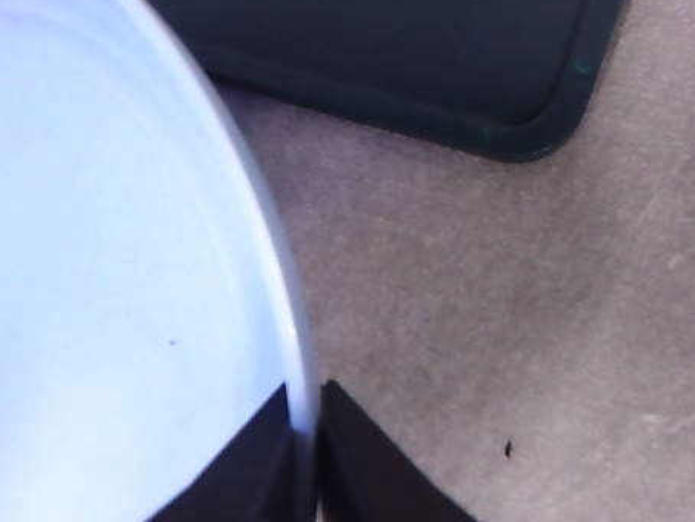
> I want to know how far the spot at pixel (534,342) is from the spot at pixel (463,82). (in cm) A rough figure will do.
10
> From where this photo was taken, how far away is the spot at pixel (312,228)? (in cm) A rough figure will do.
28
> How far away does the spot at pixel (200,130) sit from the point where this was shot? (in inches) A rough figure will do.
4
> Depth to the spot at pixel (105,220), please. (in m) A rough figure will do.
0.14
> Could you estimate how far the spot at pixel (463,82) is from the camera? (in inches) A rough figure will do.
11
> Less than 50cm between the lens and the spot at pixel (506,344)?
Yes
